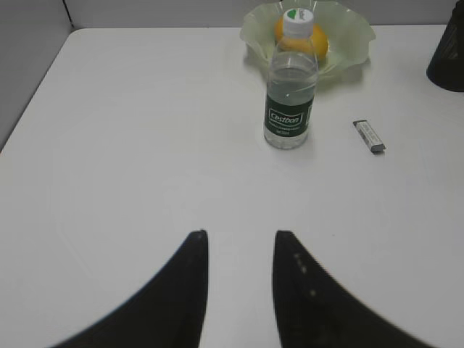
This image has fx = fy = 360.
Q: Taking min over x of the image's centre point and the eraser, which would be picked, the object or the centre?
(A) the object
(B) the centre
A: (B) the centre
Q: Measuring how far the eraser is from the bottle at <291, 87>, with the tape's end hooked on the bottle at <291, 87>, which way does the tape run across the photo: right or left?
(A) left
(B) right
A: (B) right
